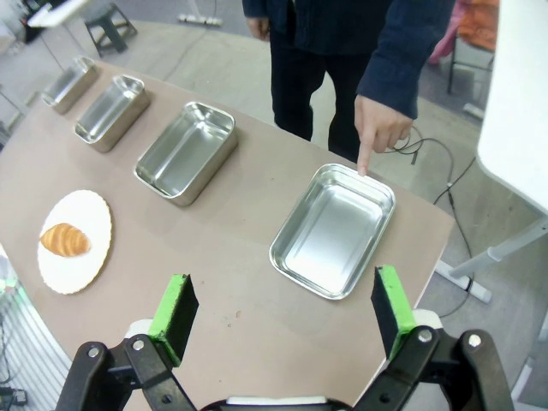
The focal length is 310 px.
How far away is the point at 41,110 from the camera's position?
75.4 centimetres

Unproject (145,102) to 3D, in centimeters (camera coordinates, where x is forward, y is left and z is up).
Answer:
(63.1, 29.2, 24.8)

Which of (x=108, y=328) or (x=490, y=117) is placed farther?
(x=490, y=117)

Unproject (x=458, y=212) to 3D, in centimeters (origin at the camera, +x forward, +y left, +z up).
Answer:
(130.3, -88.2, -0.6)

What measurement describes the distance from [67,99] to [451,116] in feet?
5.965

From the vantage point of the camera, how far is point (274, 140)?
55.1 cm

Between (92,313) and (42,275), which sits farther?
(42,275)

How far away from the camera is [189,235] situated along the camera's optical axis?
510 mm

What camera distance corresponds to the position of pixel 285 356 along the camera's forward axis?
0.414 m

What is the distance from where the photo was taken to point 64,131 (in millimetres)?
683

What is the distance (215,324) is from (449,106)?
1.752m

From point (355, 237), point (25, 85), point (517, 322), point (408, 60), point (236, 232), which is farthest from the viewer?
point (25, 85)

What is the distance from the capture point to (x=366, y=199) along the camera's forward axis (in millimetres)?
478

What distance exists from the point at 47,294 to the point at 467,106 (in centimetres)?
205.1

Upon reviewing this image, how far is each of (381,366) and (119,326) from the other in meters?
0.432

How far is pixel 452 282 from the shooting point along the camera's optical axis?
1.179 metres

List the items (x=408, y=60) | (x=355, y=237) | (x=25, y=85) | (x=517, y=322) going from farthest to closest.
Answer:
(x=25, y=85) > (x=517, y=322) > (x=355, y=237) > (x=408, y=60)

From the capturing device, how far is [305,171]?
0.518 metres

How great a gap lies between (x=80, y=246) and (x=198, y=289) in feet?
0.853

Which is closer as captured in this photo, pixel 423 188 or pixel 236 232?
pixel 236 232

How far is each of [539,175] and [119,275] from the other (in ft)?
2.734

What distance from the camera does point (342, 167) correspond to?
1.481 feet

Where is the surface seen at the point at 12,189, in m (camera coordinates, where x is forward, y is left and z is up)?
(0.649, 0.745, 0.062)
